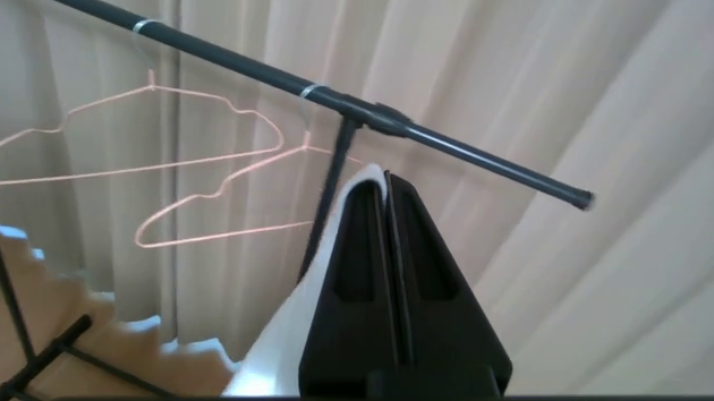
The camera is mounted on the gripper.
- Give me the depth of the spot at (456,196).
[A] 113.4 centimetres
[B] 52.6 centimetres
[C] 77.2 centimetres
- C
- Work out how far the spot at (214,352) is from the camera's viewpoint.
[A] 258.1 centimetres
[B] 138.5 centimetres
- B
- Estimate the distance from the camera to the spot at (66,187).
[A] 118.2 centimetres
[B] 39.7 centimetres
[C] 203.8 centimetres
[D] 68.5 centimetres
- A
